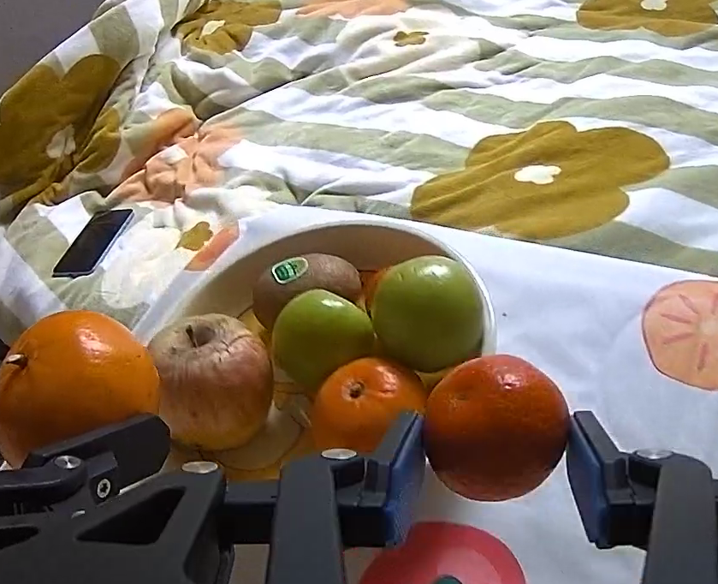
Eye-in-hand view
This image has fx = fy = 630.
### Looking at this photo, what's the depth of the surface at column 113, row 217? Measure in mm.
912

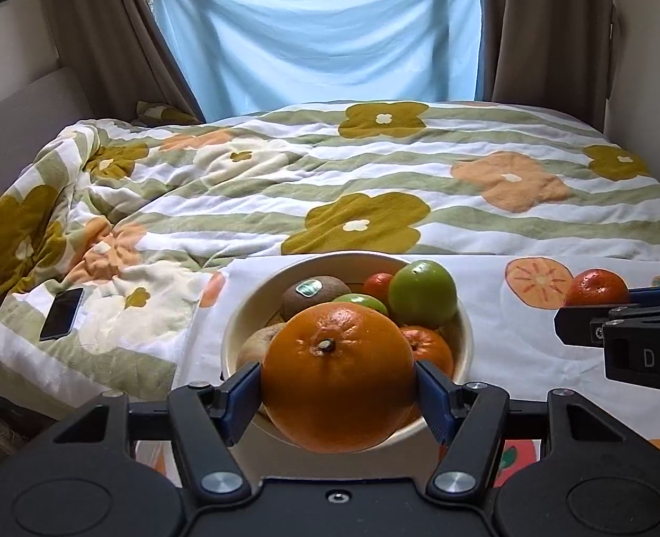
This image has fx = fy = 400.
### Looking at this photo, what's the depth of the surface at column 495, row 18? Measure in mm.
1141

